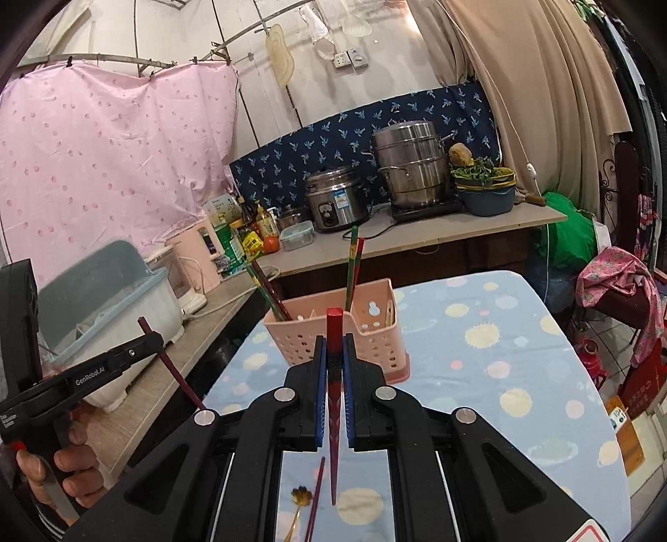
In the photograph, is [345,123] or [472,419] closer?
[472,419]

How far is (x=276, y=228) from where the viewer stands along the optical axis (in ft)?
4.25

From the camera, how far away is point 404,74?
3.329 ft

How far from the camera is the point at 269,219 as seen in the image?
1.25 meters

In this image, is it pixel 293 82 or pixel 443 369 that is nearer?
pixel 443 369

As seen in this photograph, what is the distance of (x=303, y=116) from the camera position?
48.01 inches

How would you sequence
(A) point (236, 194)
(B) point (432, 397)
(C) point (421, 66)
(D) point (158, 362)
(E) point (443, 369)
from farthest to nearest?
(A) point (236, 194) → (C) point (421, 66) → (D) point (158, 362) → (E) point (443, 369) → (B) point (432, 397)

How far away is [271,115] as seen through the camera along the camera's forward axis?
1.24 meters

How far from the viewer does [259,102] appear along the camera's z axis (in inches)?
47.36

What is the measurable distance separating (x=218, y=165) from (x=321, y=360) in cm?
140.8

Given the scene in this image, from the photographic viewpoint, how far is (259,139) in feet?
4.32

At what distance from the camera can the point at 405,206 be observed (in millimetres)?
942

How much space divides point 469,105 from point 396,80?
41.7cm

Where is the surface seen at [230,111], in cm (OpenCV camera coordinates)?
(-60.4, -97.6, 117.2)

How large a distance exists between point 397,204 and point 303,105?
82.1 cm

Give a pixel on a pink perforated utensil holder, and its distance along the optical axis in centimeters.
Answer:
(373, 340), 33.4 centimeters

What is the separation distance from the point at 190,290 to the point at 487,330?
0.83 metres

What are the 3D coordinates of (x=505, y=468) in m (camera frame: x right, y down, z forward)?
(0.045, 0.049, 0.042)

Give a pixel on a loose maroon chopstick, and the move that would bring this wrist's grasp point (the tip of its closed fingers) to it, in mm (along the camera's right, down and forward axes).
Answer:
(316, 496), offset (-24, 223, 99)

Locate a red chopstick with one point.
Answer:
(334, 400)
